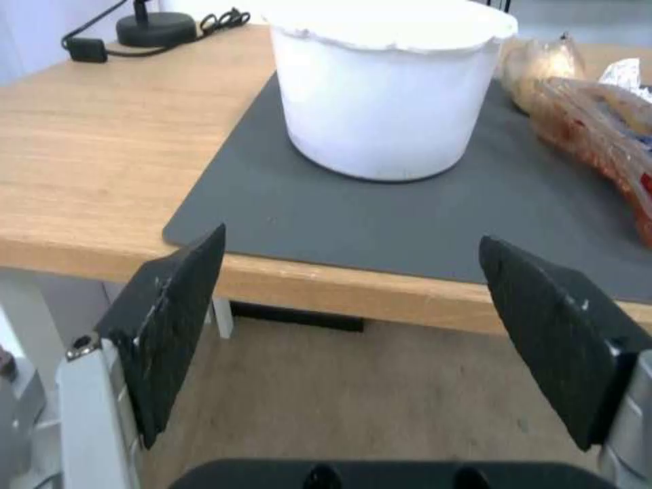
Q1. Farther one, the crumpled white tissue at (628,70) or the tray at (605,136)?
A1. The farther one is the crumpled white tissue.

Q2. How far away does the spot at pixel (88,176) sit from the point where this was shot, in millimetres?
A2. Estimated at 306 millimetres.

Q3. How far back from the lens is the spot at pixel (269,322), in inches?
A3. 48.1 inches or so.

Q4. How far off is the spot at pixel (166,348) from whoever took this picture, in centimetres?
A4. Close to 8.6 centimetres.

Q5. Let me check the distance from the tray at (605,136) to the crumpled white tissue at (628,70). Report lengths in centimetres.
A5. Straight line: 22.8 centimetres.

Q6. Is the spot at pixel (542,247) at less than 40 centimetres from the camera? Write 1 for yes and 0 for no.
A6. 1

